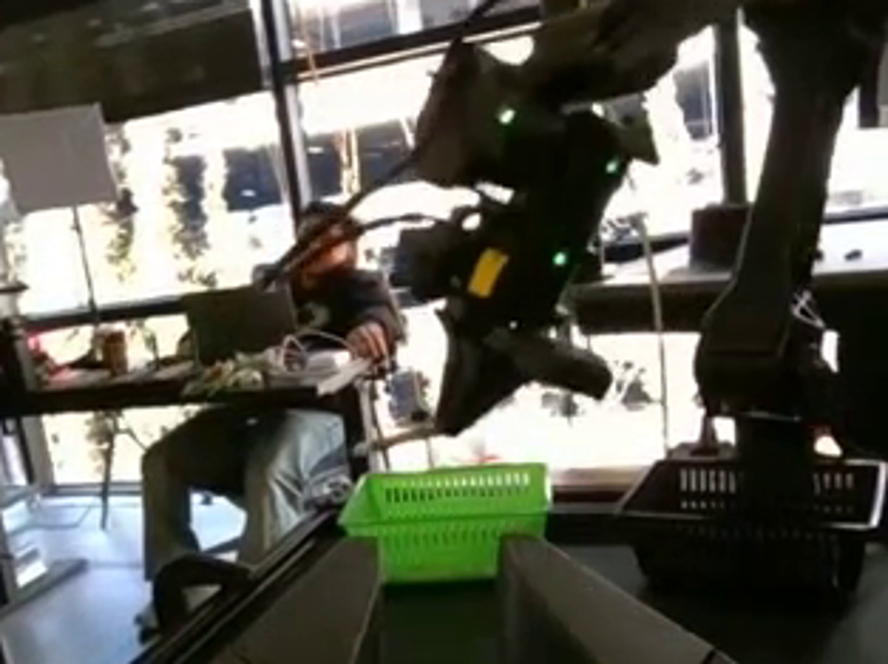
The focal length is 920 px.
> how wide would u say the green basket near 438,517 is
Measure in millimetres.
Just about 141 mm.
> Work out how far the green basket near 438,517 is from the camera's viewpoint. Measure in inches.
It's about 26 in away.
